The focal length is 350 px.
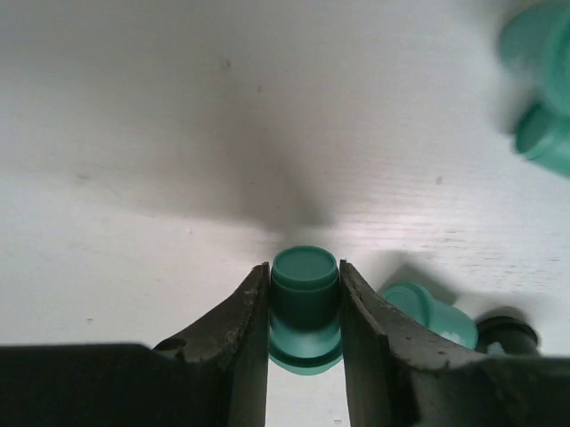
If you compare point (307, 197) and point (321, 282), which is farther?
point (307, 197)

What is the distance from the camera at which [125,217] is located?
0.16 metres

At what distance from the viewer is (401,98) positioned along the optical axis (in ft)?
0.44

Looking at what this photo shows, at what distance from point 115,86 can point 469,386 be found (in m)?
0.15

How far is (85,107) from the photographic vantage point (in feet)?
0.46

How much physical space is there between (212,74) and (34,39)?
6.6 cm

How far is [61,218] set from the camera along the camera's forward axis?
16.5 cm

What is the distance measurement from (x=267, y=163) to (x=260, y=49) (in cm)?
4.5

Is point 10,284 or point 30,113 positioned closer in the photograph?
point 30,113

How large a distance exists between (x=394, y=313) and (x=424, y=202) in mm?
82

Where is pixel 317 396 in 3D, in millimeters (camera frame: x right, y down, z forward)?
(21, 118, 226)

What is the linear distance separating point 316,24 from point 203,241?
4.17 inches

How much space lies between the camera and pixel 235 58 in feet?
0.42

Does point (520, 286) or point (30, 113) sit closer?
point (30, 113)

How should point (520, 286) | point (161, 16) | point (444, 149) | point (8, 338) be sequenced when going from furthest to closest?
point (8, 338)
point (520, 286)
point (444, 149)
point (161, 16)

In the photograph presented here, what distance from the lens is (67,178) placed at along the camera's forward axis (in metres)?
0.15

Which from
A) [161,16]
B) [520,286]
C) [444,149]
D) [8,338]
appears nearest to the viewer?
[161,16]

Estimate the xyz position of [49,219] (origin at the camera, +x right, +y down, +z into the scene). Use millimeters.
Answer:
(-113, 2, 165)

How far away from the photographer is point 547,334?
7.69 inches

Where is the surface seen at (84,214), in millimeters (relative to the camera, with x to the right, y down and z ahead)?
(-95, 0, 163)

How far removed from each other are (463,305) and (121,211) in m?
0.18

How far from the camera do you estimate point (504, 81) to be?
0.432ft

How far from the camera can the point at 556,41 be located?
91 millimetres
